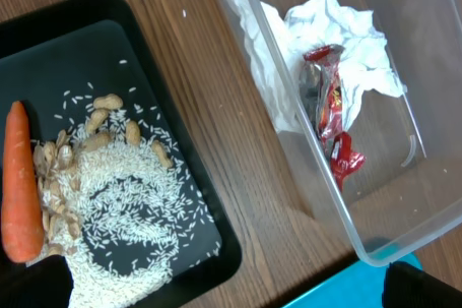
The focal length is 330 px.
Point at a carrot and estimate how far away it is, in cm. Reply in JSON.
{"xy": [22, 233], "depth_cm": 26.9}
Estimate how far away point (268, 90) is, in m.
0.33
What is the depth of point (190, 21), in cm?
32.1
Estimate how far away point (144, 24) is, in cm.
31.1
